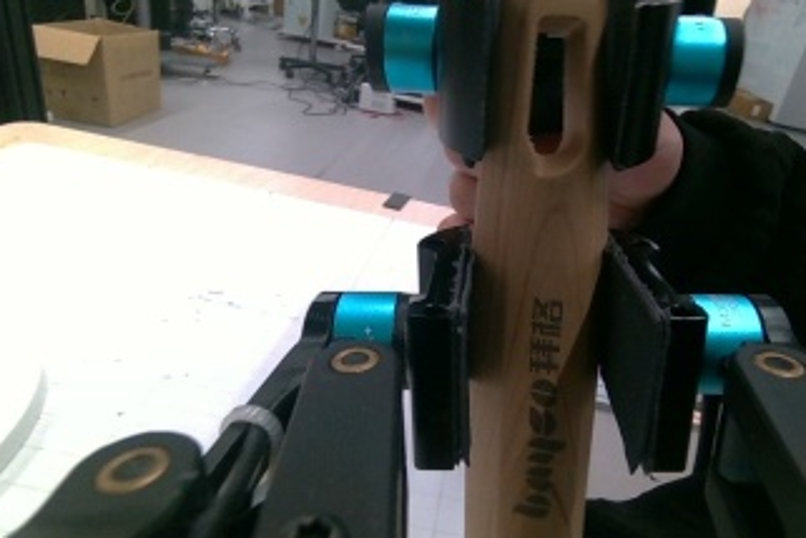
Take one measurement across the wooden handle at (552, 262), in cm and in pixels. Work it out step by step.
Actual size ≈ 1.9 cm
Edges: (477, 260), (598, 264)
Size in the image = √((598 - 477)² + (264 - 260)²) = 121 px
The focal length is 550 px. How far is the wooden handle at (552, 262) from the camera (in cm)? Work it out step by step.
Distance = focal length · actual size / size in the image = 550 · 1.9 / 121 = 8.6 cm
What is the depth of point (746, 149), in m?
0.250
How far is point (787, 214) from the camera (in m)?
0.259
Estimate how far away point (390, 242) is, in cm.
51.6
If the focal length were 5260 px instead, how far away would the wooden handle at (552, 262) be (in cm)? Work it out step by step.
Distance = focal length · actual size / size in the image = 5260 · 1.9 / 121 = 82.6 cm
